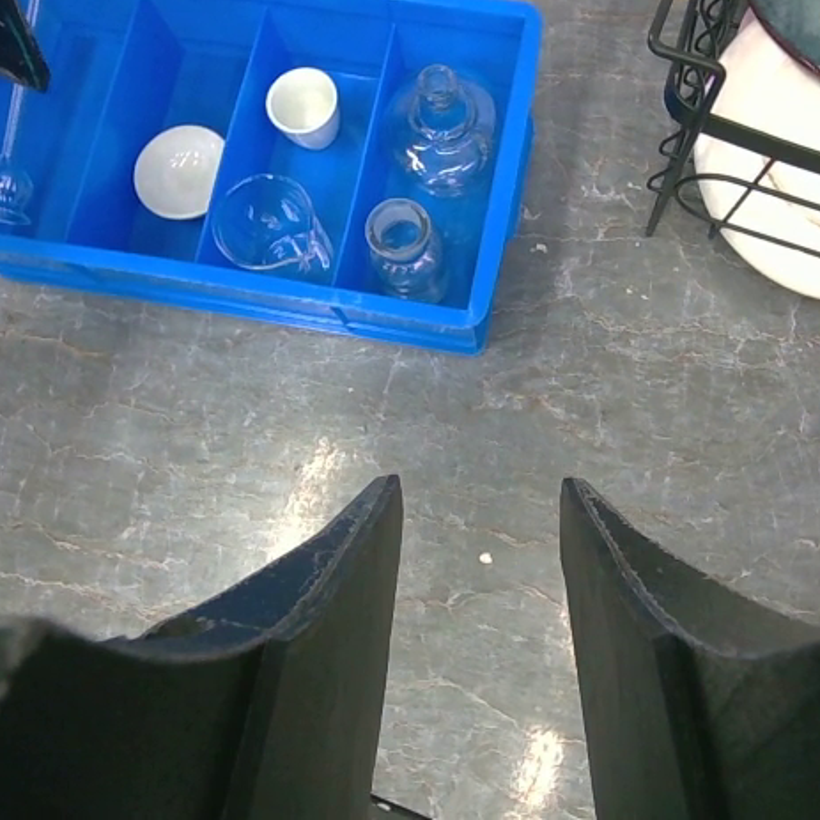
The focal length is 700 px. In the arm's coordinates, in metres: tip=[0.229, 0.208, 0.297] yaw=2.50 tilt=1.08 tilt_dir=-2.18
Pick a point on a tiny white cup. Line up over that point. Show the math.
Tiny white cup: at (301, 103)
Where the gripper would land: (508, 527)
Gap right in the picture ≈ -0.130 m
Gap up in the picture ≈ 0.269 m
Picture right, in the arm's axes = (cos(yaw), sin(yaw)) = (cos(2.50), sin(2.50)) = (-0.801, 0.598)
Picture up, in the arm's axes = (-sin(yaw), cos(yaw)) = (-0.598, -0.801)
Move = gap right * picture right + gap up * picture up = -0.130 * (-0.801, 0.598) + 0.269 * (-0.598, -0.801) = (-0.057, -0.293) m
Goal = tip + move = (0.229, 0.208) + (-0.057, -0.293) = (0.172, -0.085) m
Length of the move = sqrt((-0.057)^2 + (-0.293)^2) = 0.298 m
Lined up already (within 0.02 m)? 0.298 >= 0.02, so no
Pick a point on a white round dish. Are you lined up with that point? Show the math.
White round dish: at (179, 163)
Where the gripper would land: (508, 527)
Gap right in the picture ≈ -0.211 m
Gap up in the picture ≈ 0.232 m
Picture right, in the arm's axes = (cos(yaw), sin(yaw)) = (cos(2.50), sin(2.50)) = (-0.801, 0.598)
Picture up, in the arm's axes = (-sin(yaw), cos(yaw)) = (-0.598, -0.801)
Move = gap right * picture right + gap up * picture up = -0.211 * (-0.801, 0.598) + 0.232 * (-0.598, -0.801) = (0.030, -0.312) m
Goal = tip + move = (0.229, 0.208) + (0.030, -0.312) = (0.259, -0.104) m
Length of the move = sqrt(0.030^2 + (-0.312)^2) = 0.313 m
Lined up (within 0.02 m)? 0.313 >= 0.02, so no
